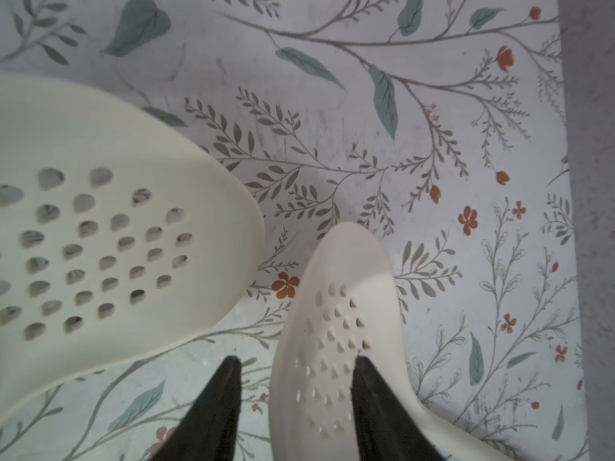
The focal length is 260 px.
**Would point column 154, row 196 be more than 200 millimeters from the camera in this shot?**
No

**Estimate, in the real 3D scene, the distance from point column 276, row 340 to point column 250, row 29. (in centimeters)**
15.2 centimeters

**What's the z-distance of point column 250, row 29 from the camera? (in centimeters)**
12.8 centimeters

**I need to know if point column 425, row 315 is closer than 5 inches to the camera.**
No

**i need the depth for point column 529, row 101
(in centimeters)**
18.9 centimeters

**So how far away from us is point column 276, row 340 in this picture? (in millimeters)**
142 millimeters

